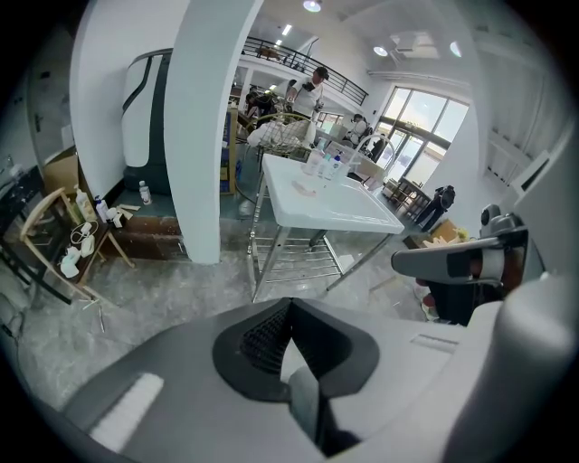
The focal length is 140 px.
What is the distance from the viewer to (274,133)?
832 millimetres

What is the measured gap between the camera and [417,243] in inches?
89.17

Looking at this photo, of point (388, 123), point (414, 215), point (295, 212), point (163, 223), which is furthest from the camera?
point (388, 123)

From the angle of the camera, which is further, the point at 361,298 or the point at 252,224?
the point at 361,298

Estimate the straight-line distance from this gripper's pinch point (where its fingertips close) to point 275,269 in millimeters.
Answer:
1055

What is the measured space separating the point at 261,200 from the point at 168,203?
74.2 centimetres

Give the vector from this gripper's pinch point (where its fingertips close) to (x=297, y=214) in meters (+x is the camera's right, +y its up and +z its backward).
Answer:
(0.012, 0.100, -0.246)

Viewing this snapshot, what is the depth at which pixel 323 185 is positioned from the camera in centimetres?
72.5

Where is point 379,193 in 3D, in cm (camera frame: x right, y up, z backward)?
(267.1, 117.4, -357.1)

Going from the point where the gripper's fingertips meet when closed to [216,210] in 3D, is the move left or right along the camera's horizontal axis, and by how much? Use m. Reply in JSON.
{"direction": "left", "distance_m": 0.412}

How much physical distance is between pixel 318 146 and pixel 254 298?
3.155 ft

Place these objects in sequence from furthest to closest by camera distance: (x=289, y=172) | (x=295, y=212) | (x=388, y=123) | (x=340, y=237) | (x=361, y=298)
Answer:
(x=388, y=123)
(x=340, y=237)
(x=361, y=298)
(x=289, y=172)
(x=295, y=212)

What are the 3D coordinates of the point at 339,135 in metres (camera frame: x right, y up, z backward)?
(1.503, 2.934, -3.480)

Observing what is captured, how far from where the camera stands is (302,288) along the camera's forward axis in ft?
3.578

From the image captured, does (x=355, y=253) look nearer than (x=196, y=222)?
No

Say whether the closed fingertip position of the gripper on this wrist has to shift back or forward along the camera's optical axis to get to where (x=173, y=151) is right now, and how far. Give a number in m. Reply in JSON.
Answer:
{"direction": "forward", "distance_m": 0.286}

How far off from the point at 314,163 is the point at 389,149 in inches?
249.45

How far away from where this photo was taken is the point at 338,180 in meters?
0.758

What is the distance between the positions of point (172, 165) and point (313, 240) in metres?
0.939

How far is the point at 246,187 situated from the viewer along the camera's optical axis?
1307mm

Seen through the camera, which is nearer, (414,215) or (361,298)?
(361,298)

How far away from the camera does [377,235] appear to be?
193.4 cm

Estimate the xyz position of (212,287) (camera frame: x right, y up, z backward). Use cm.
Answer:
(-54.8, -38.8, -85.4)

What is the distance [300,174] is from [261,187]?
245 millimetres

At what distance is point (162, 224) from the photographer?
71.1cm

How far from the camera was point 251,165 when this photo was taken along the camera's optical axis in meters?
1.767

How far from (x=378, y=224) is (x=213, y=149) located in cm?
74.2
